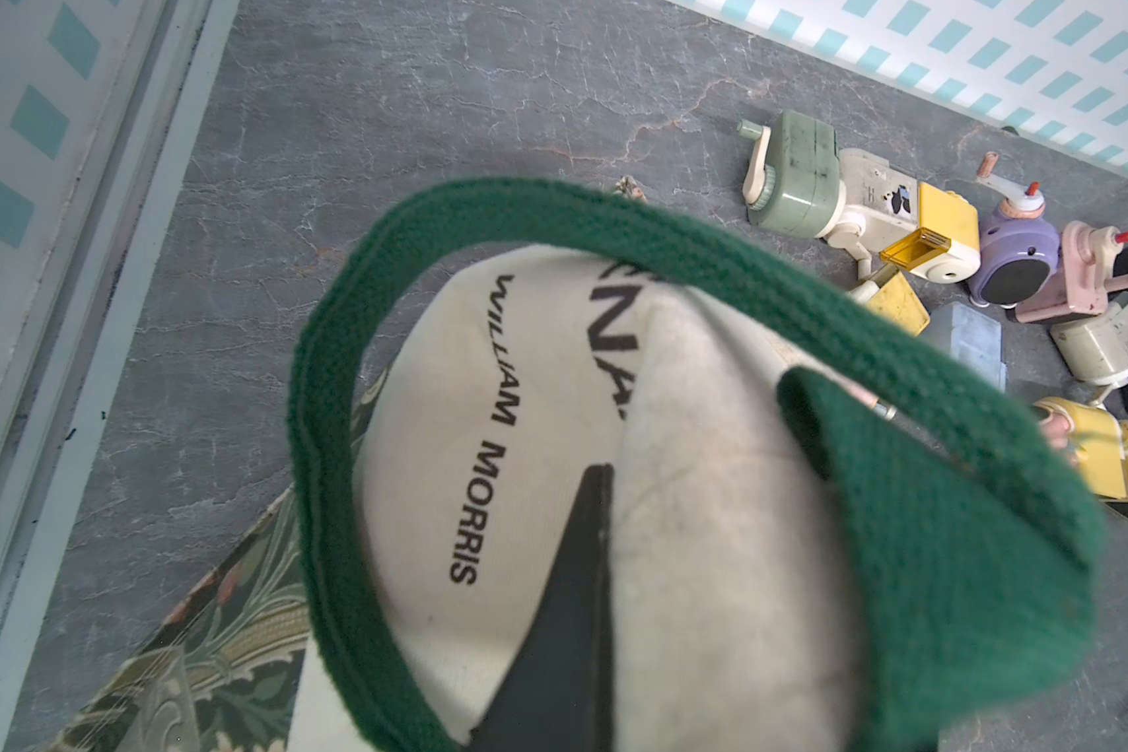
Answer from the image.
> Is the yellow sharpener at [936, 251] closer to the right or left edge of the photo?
Right.
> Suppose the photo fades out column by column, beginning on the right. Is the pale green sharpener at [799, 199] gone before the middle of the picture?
Yes.
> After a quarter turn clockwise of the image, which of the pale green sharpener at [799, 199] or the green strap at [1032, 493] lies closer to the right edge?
The pale green sharpener.
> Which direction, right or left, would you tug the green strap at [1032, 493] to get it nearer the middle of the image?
Left.
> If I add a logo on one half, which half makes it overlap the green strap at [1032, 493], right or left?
Right.
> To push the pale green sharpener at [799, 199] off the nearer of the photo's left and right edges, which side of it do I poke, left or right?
Left.
